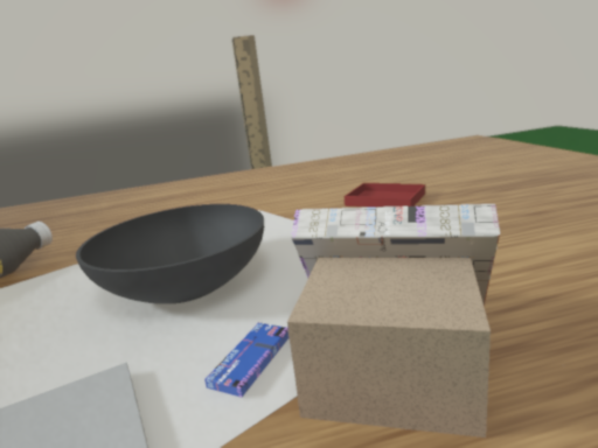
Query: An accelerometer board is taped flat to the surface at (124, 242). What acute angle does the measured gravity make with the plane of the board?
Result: roughly 28°
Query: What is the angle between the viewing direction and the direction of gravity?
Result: roughly 71°
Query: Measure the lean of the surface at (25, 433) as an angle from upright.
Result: roughly 90°
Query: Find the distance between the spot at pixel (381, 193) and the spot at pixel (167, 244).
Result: roughly 0.304 m
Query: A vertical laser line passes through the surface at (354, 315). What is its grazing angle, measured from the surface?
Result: roughly 90°
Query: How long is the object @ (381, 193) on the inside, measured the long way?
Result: roughly 0.085 m
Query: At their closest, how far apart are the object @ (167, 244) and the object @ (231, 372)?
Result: roughly 0.050 m
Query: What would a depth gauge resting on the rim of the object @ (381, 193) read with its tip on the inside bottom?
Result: roughly 0.012 m
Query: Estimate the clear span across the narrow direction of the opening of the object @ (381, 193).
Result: roughly 0.065 m
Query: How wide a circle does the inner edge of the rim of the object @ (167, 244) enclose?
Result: roughly 0.154 m
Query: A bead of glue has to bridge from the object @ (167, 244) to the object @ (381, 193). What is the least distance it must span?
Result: roughly 0.175 m
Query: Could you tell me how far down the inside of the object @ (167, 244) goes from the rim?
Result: roughly 0.047 m
